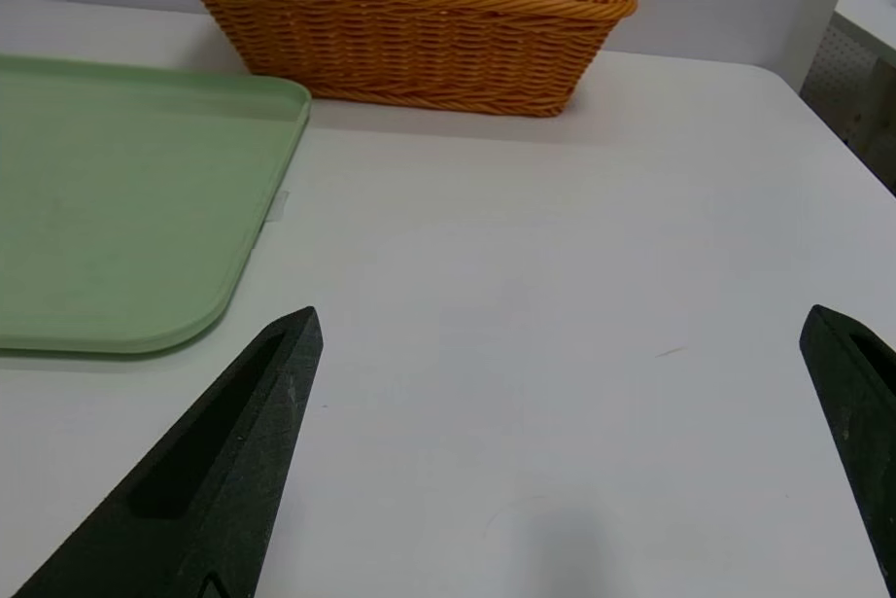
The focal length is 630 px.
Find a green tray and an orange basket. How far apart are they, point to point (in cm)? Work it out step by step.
Green tray: at (78, 176), depth ~ 33.8 cm
Orange basket: at (493, 56), depth ~ 41.4 cm
Offset in the image plane ~ 24.4 cm
Depth offset = 41.4 - 33.8 = 7.6 cm
Straight-line distance = sqrt(offset in the image plane**2 + depth offset**2) = sqrt(24.4**2 + 7.6**2) = 25.6 cm
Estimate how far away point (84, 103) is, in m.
0.398
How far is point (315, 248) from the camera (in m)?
0.316
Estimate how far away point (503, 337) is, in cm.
28.3
